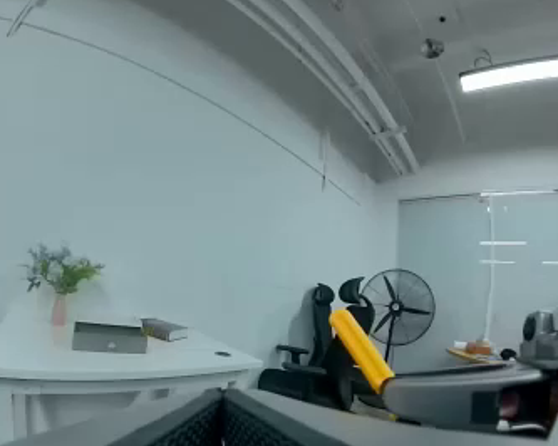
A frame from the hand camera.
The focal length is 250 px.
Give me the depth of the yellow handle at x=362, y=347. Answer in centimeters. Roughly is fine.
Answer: 18 centimeters
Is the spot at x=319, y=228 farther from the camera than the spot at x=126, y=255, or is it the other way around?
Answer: The spot at x=319, y=228
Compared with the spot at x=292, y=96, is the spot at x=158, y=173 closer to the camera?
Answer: Yep
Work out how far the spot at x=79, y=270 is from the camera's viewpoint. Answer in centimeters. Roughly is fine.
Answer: 79 centimeters
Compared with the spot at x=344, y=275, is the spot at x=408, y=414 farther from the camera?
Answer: Nope
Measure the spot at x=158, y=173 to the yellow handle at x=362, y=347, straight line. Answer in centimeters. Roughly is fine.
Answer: 137 centimeters
